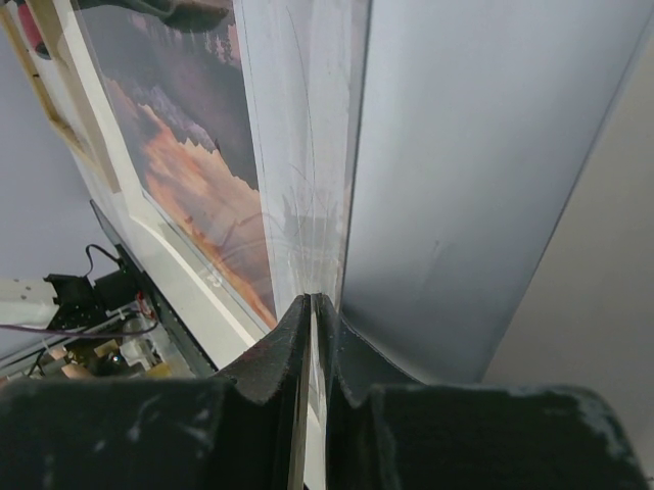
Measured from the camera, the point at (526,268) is 7.2 centimetres away.
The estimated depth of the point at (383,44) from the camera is 7.5 centimetres.
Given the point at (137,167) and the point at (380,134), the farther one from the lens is the point at (137,167).
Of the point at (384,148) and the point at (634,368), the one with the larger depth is the point at (384,148).
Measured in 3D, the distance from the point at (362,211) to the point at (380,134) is 2.3 centimetres.
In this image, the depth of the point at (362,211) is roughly 10.3 centimetres.
